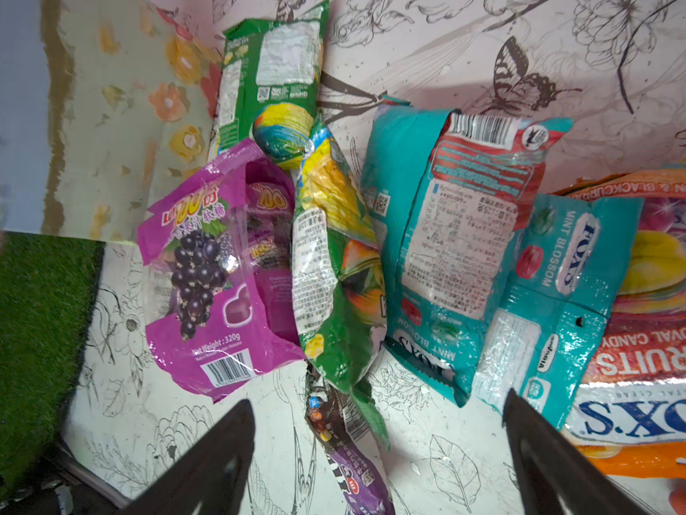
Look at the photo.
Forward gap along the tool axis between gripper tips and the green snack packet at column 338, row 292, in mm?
62 mm

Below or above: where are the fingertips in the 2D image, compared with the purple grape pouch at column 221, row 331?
Below

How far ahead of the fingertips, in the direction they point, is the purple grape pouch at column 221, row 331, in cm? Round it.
12 cm

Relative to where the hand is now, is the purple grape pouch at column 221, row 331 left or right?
Left

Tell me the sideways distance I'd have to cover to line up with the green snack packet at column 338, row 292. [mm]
Left by 18 mm

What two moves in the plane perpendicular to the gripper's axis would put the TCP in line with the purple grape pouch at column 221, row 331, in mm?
Left by 120 mm, down by 67 mm

